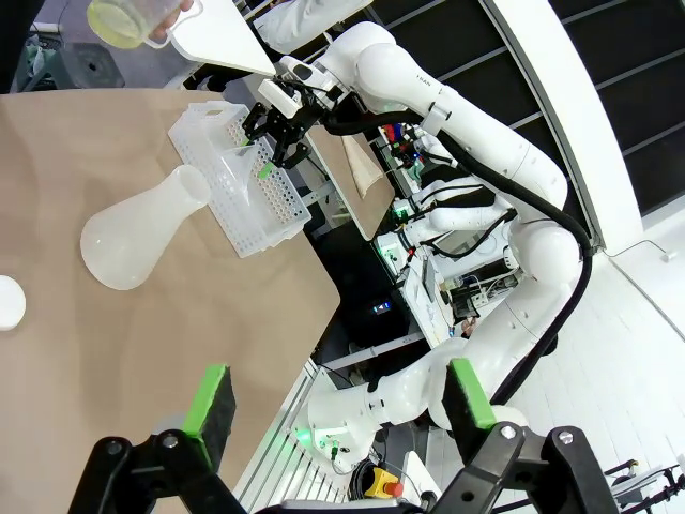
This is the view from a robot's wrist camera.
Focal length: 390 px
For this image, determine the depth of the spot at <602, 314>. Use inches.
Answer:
130.8 inches, roughly.
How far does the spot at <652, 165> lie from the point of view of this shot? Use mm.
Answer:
It's 3650 millimetres away.
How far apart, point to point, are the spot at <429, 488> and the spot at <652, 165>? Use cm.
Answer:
487.7 centimetres
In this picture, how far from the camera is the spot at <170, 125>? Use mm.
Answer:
Its depth is about 637 millimetres.
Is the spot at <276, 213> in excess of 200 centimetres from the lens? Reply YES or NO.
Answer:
NO
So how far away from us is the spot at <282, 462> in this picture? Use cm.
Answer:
About 71.9 centimetres.
